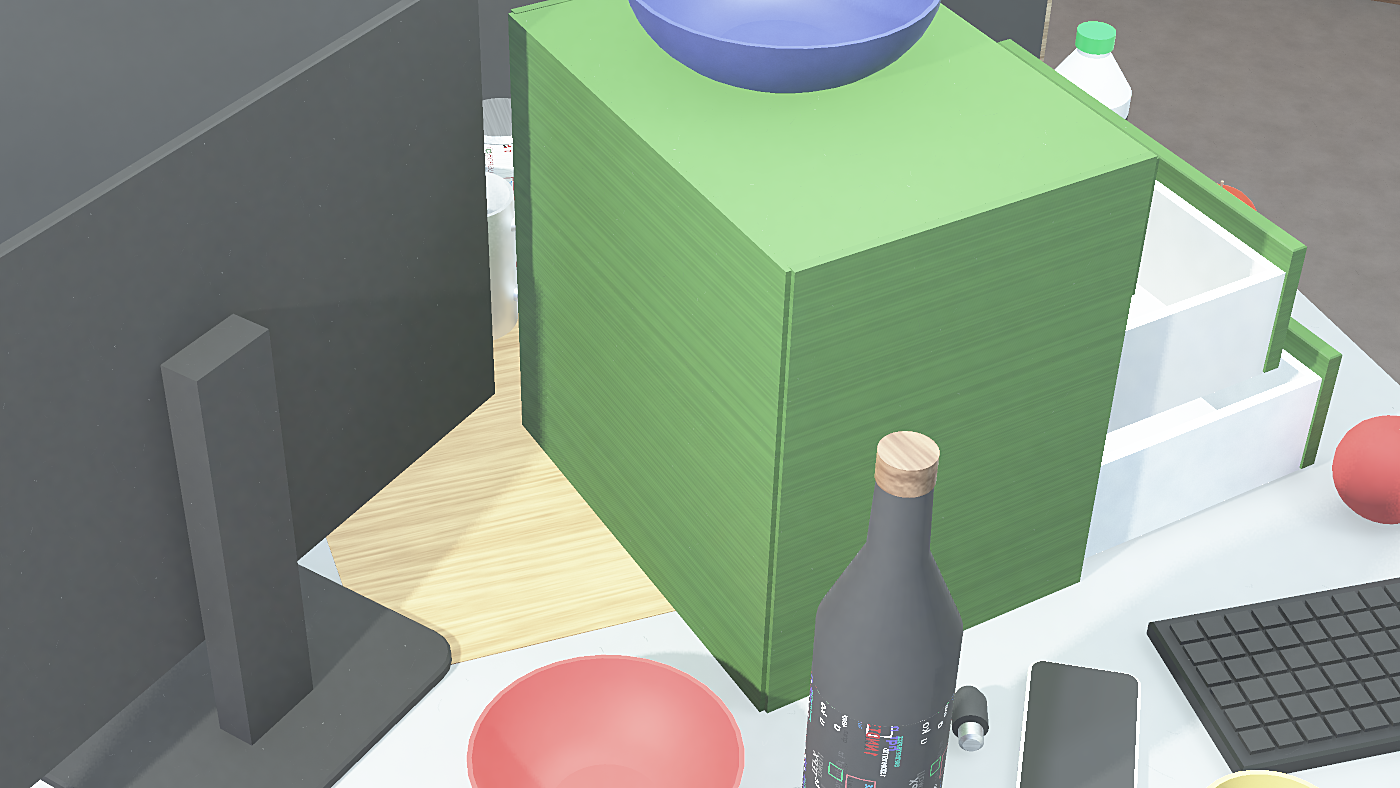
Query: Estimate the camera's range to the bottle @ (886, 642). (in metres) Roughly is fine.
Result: 1.1 m
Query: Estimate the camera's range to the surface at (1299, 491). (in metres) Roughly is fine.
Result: 1.5 m
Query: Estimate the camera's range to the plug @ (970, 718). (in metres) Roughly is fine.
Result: 1.3 m
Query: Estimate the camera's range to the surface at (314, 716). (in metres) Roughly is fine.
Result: 1.3 m
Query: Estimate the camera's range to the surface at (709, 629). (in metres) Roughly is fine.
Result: 1.3 m
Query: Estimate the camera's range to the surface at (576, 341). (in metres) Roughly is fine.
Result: 1.4 m
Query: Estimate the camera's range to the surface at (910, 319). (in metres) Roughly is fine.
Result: 1.2 m
